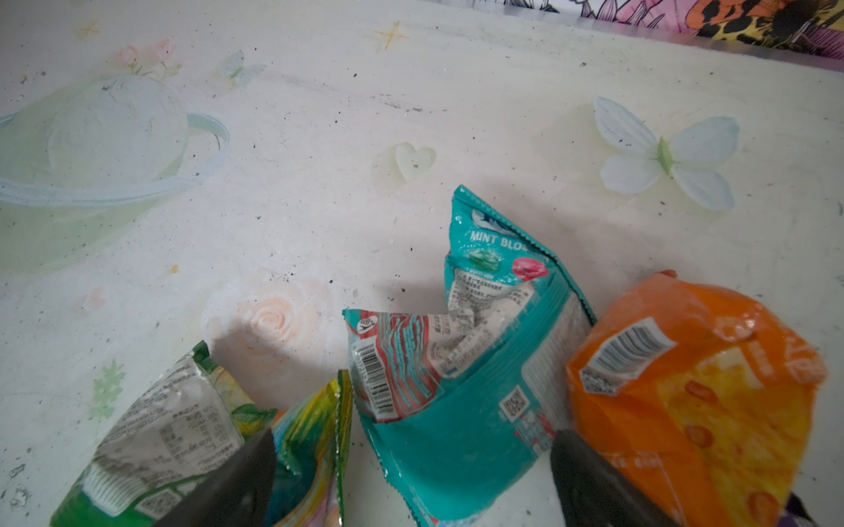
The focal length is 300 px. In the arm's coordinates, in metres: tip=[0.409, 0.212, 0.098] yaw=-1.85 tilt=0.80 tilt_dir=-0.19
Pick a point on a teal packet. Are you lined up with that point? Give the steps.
Teal packet: pixel (461, 392)
Going straight down, the gripper lands at: (417, 433)
Error right in the picture ≈ 0.018 m
Error up in the picture ≈ 0.016 m
Picture right, in the arm's axes = (cos(yaw), sin(yaw)) = (cos(-1.85), sin(-1.85)) = (-0.276, -0.961)
Picture up, in the arm's axes = (-sin(yaw), cos(yaw)) = (0.961, -0.276)
Move = error right × picture right + error up × picture up = 0.018 × (-0.276, -0.961) + 0.016 × (0.961, -0.276) = (0.010, -0.022) m
New position = tip + move = (0.409, 0.212) + (0.010, -0.022) = (0.419, 0.190) m
Distance to move = √(0.010² + (-0.022)²) = 0.024 m
Lined up (within 0.02 m)? 0.024 ≥ 0.02, so no
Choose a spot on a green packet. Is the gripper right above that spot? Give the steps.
Green packet: pixel (194, 418)
Going straight down, the gripper lands at: (417, 433)
Error right in the picture ≈ -0.110 m
Error up in the picture ≈ 0.005 m
Picture right, in the arm's axes = (cos(yaw), sin(yaw)) = (cos(-1.85), sin(-1.85)) = (-0.276, -0.961)
Picture up, in the arm's axes = (-sin(yaw), cos(yaw)) = (0.961, -0.276)
Move = error right × picture right + error up × picture up = -0.110 × (-0.276, -0.961) + 0.005 × (0.961, -0.276) = (0.035, 0.104) m
New position = tip + move = (0.409, 0.212) + (0.035, 0.104) = (0.444, 0.316) m
Distance to move = √(0.035² + 0.104²) = 0.110 m
Lined up (within 0.02 m)? 0.110 ≥ 0.02, so no
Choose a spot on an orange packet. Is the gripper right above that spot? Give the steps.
Orange packet: pixel (696, 379)
Going straight down, the gripper lands at: (417, 433)
Error right in the picture ≈ 0.116 m
Error up in the picture ≈ 0.019 m
Picture right, in the arm's axes = (cos(yaw), sin(yaw)) = (cos(-1.85), sin(-1.85)) = (-0.276, -0.961)
Picture up, in the arm's axes = (-sin(yaw), cos(yaw)) = (0.961, -0.276)
Move = error right × picture right + error up × picture up = 0.116 × (-0.276, -0.961) + 0.019 × (0.961, -0.276) = (-0.014, -0.117) m
New position = tip + move = (0.409, 0.212) + (-0.014, -0.117) = (0.395, 0.095) m
Distance to move = √((-0.014)² + (-0.117)²) = 0.118 m
Lined up (within 0.02 m)? 0.118 ≥ 0.02, so no
